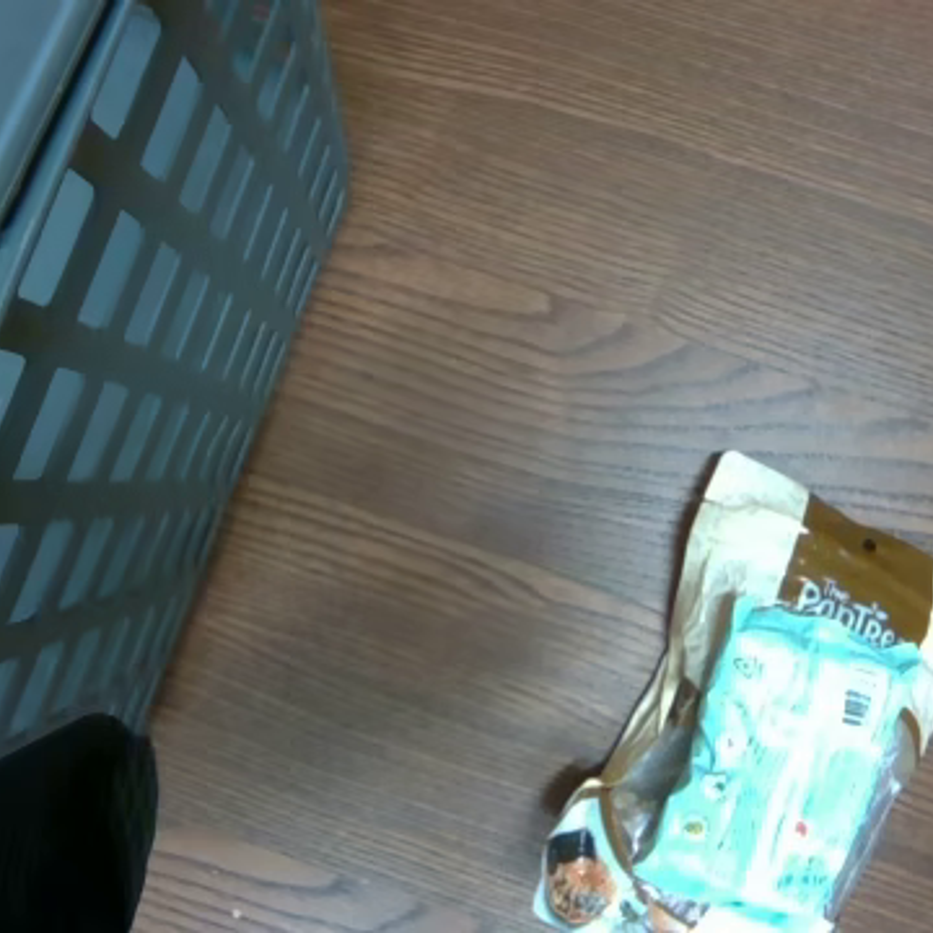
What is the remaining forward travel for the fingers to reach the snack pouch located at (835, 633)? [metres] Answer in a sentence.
Depth-wise, along the approach, the snack pouch located at (835, 633) lies in front of the fingers by 0.213 metres.
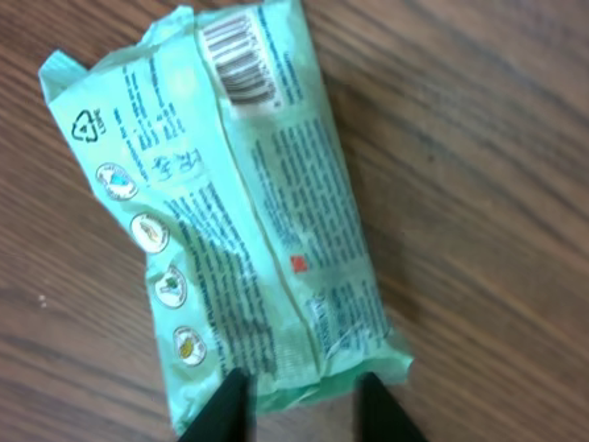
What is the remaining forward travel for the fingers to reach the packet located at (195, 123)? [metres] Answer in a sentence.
Depth-wise, along the approach, the packet located at (195, 123) lies in front of the fingers by 0.047 metres.
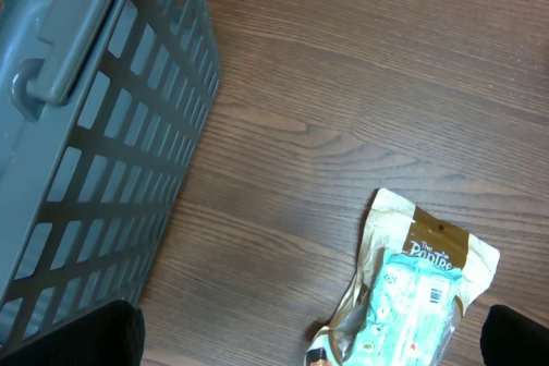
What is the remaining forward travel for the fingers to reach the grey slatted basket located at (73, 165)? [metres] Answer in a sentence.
Depth-wise, along the approach, the grey slatted basket located at (73, 165) lies in front of the fingers by 0.088 metres.
